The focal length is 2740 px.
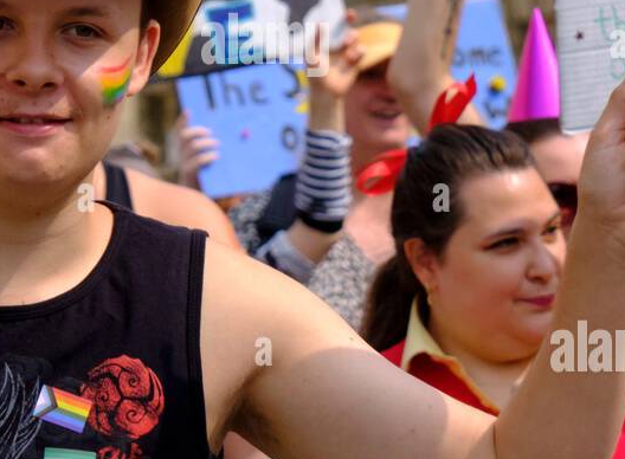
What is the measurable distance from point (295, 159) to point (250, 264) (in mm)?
5492

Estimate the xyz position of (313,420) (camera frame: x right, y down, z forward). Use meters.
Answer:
(0.00, 0.24, 3.49)

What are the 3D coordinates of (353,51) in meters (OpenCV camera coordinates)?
(0.11, -0.46, 7.04)

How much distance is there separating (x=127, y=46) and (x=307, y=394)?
498 millimetres

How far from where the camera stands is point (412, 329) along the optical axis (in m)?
5.28

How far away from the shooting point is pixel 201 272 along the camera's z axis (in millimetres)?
3508

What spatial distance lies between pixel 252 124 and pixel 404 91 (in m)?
2.48

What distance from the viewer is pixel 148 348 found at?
3.42 meters

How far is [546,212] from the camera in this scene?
5.27 meters

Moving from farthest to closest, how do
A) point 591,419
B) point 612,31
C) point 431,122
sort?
point 431,122
point 612,31
point 591,419

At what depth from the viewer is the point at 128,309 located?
3443 millimetres

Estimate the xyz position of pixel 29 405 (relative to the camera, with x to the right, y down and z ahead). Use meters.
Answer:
(-0.35, 0.21, 3.35)

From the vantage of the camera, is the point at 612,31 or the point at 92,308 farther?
the point at 612,31

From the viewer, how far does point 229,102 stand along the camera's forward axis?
9018mm

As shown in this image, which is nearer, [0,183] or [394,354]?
[0,183]

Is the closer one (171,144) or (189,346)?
(189,346)

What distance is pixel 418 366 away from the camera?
521 centimetres

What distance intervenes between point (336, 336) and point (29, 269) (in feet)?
1.33

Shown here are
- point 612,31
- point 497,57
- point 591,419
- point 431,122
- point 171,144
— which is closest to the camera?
point 591,419

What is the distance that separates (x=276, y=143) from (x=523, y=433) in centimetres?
573

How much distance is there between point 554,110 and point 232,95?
2.61 meters

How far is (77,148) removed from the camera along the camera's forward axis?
3.41 metres

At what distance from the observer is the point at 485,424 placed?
346 cm
